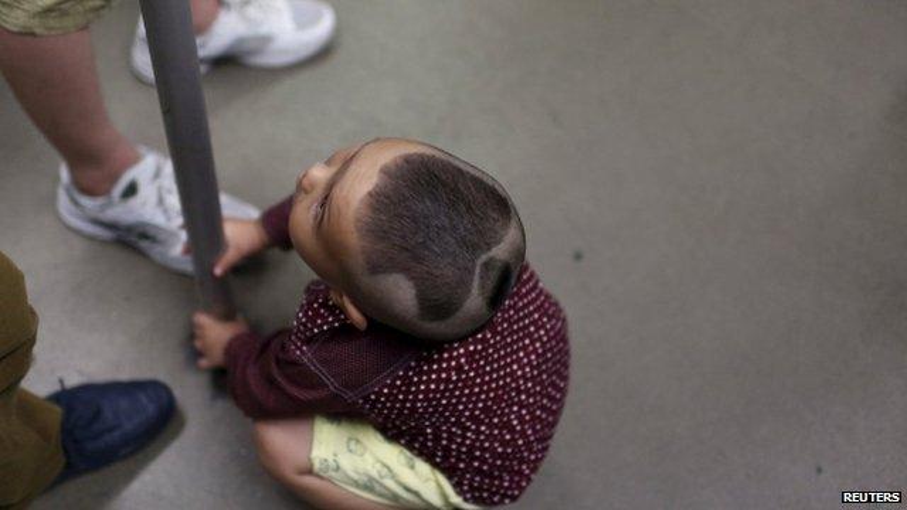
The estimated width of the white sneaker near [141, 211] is 0.4 ft.
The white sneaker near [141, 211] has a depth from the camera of 5.0 ft.
